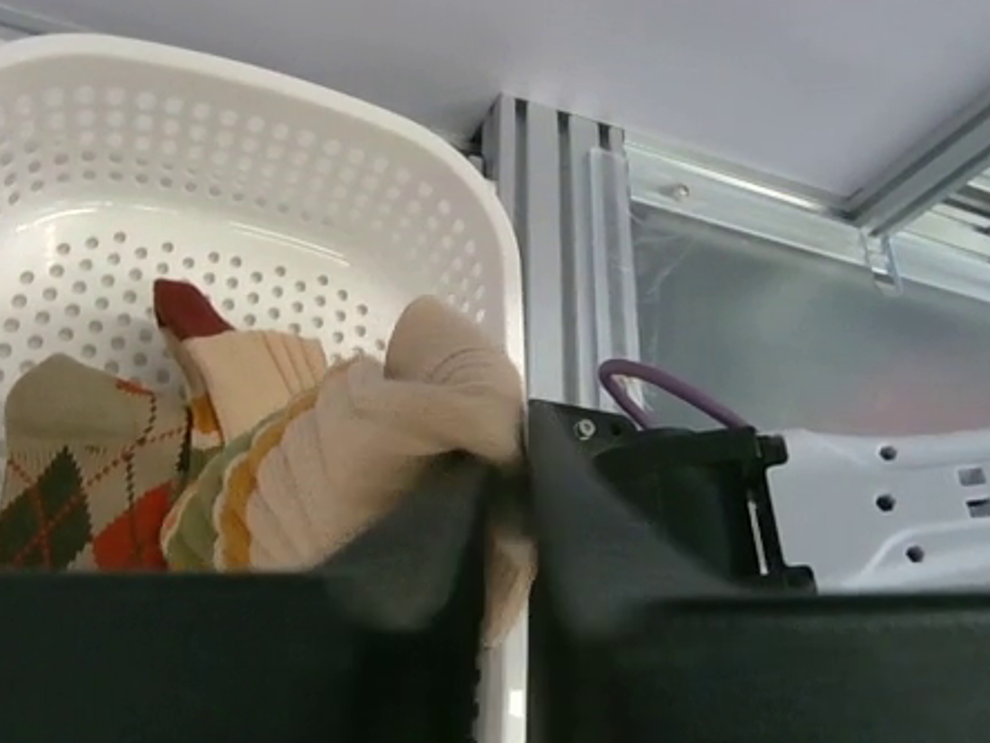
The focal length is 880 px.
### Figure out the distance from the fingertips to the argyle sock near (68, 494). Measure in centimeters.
About 23.9 cm straight-line.

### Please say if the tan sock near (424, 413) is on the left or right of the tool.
Going by the photo, left.

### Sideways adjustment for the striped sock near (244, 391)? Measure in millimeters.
Around 107 mm left.

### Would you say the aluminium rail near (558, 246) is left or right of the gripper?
Right for the aluminium rail near (558, 246).

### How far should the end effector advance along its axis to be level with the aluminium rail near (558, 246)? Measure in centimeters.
About 27.8 cm, forward only.

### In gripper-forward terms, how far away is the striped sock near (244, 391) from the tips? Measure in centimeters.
Approx. 12.1 cm.

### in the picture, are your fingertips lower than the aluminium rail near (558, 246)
Yes.

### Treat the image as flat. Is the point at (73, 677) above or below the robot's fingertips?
In the image, the point at (73, 677) is below the robot's fingertips.

